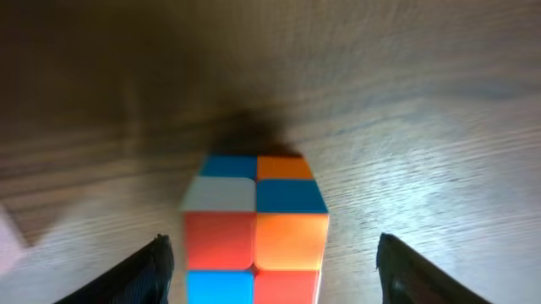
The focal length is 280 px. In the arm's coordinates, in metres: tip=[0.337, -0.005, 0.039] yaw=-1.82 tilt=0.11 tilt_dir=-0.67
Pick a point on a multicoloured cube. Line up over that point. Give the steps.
Multicoloured cube: at (254, 209)
Where the gripper would land: (267, 251)
Error right in the picture ≈ -0.004 m
Error up in the picture ≈ 0.016 m
Picture right, in the arm's axes = (cos(yaw), sin(yaw)) = (cos(-1.82), sin(-1.82)) = (-0.247, -0.969)
Picture up, in the arm's axes = (-sin(yaw), cos(yaw)) = (0.969, -0.247)
Move = error right * picture right + error up * picture up = -0.004 * (-0.247, -0.969) + 0.016 * (0.969, -0.247) = (0.016, 0.000) m
Target = tip + move = (0.337, -0.005) + (0.016, 0.000) = (0.353, -0.005) m
Distance to move = sqrt(0.016^2 + 0.000^2) = 0.016 m
Lined up to begin with (within 0.02 m)? 0.016 < 0.02, so yes
